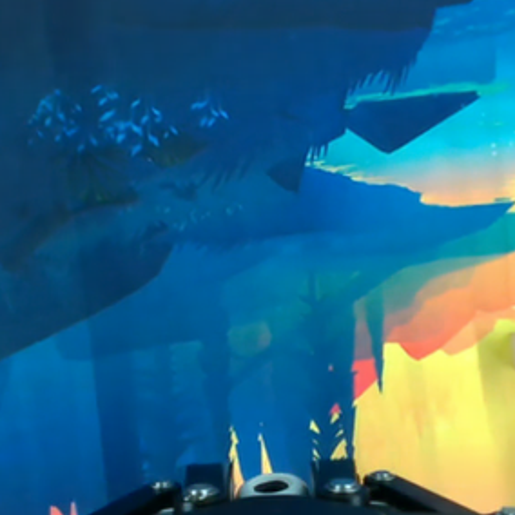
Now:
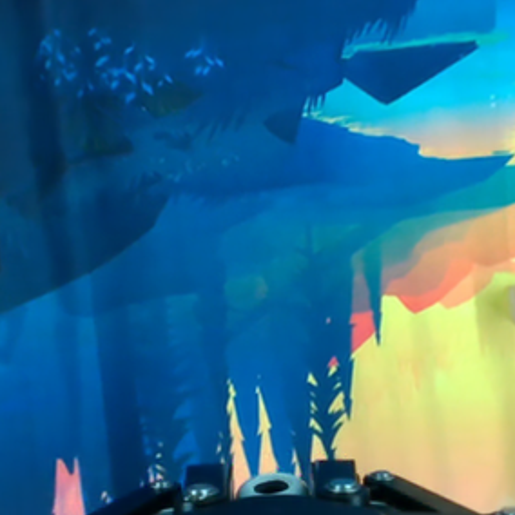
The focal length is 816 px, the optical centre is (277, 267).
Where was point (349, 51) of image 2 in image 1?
[351, 102]
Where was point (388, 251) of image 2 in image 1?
[391, 298]
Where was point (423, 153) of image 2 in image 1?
[425, 200]
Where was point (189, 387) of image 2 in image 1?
[191, 435]
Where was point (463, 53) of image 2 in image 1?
[464, 103]
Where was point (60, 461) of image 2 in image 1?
[54, 507]
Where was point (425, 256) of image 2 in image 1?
[427, 303]
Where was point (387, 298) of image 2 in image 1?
[389, 345]
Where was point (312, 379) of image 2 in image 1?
[315, 427]
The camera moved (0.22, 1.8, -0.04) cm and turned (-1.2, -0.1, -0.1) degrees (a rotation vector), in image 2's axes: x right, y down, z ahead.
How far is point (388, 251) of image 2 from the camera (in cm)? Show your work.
Match in image 1: (391, 298)
Lens distortion: small
Without the rotation = (391, 298) rotated by (1.2, 0.1, 0.1) degrees = (392, 281)
Disparity in y = 281 - 251 = 30 px
Pixels from centre = 281 - 267 = 14 px
Depth = (focal length · move down - pixels from centre · move ahead) / disparity = (816 · 1.8 - 14 · (-0.04)) / 30 = (1468.8 - (-0.56)) / 30 = 1469.36 / 30 = 49.0 cm
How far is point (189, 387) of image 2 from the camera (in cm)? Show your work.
Match in image 1: (191, 435)
Lens distortion: small
Without the rotation = (191, 435) rotated by (1.2, 0.1, 0.1) degrees = (193, 417)
Disparity in y = 417 - 387 = 30 px
Pixels from centre = 417 - 267 = 150 px
Depth = (focal length · move down - pixels from centre · move ahead) / disparity = (816 · 1.8 - 150 · (-0.04)) / 30 = (1468.8 - (-6)) / 30 = 1474.8 / 30 = 49.2 cm
